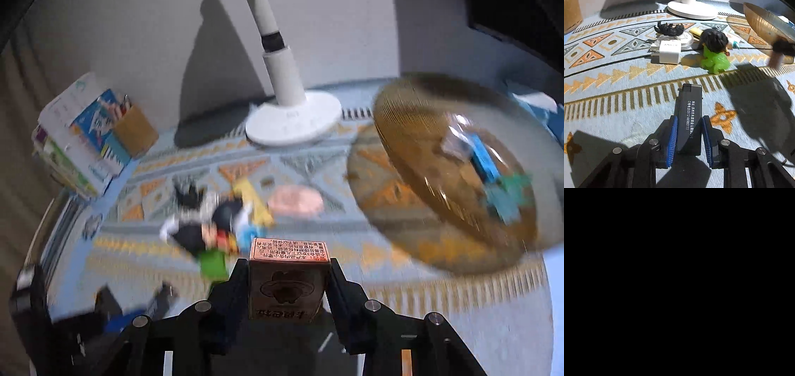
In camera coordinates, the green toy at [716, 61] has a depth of 16.3 cm.
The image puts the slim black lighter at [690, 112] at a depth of 12.6 cm.
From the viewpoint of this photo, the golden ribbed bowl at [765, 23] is 19.5 cm away.
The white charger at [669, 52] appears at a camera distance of 15.6 cm.
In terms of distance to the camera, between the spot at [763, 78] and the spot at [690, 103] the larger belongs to the spot at [763, 78].
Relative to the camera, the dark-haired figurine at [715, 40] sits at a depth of 13.5 cm.
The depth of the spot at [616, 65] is 16.8 cm.
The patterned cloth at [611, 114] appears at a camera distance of 12.7 cm.
